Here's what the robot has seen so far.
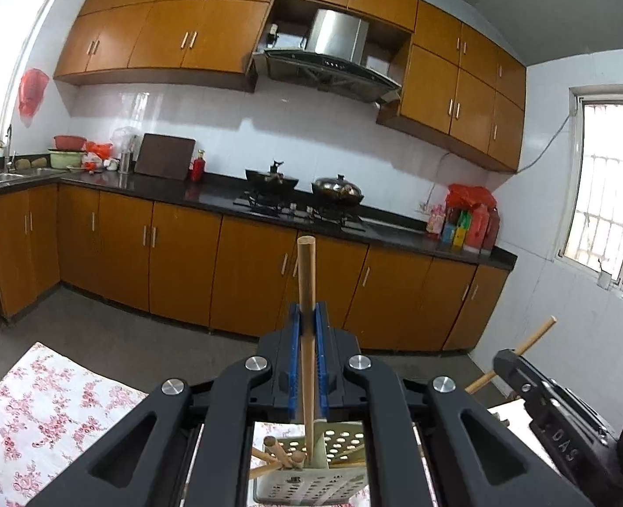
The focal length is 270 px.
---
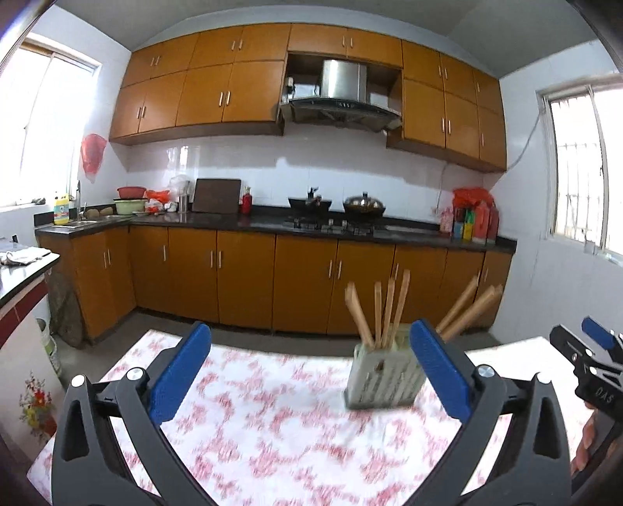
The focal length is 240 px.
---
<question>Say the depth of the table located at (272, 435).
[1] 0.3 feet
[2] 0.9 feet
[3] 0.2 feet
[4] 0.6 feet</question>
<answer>2</answer>
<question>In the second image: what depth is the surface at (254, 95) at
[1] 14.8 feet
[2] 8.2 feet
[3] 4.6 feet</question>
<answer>3</answer>
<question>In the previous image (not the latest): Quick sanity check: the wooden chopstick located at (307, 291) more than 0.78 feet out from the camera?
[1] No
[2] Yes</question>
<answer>1</answer>
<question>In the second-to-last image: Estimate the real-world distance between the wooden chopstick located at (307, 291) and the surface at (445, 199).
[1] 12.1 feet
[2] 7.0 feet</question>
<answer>2</answer>
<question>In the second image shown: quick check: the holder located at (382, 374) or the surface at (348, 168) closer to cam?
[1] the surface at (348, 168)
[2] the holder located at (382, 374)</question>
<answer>2</answer>
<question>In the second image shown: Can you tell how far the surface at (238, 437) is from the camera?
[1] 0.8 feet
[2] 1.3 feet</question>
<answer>1</answer>
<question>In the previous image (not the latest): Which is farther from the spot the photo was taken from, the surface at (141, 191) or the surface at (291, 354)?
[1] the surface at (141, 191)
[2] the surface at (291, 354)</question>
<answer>1</answer>
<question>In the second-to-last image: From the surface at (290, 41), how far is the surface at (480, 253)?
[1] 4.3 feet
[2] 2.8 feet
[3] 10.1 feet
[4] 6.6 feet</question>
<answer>4</answer>
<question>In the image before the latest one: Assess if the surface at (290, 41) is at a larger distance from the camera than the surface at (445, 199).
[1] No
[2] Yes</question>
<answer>1</answer>
